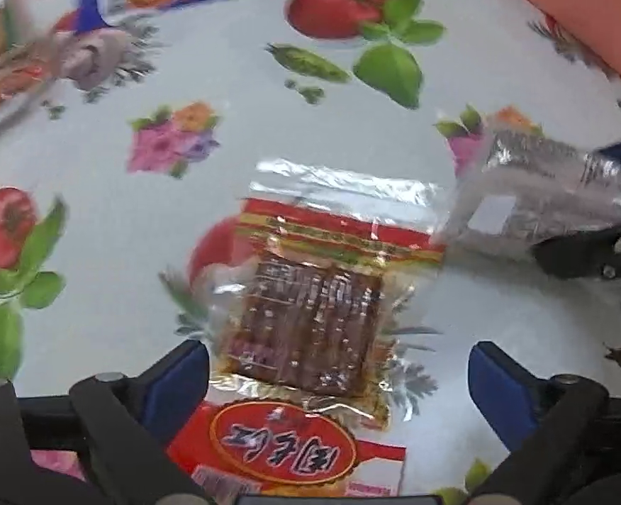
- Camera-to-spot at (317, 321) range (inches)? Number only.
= 8.8
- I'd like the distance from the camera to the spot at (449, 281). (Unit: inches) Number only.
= 8.9
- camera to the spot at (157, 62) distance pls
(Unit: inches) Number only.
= 12.3
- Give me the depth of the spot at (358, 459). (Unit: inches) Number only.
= 7.7
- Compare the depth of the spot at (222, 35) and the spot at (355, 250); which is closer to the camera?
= spot at (355, 250)
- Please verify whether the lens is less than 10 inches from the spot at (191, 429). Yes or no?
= Yes
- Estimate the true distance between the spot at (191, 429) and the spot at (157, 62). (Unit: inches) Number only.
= 8.9
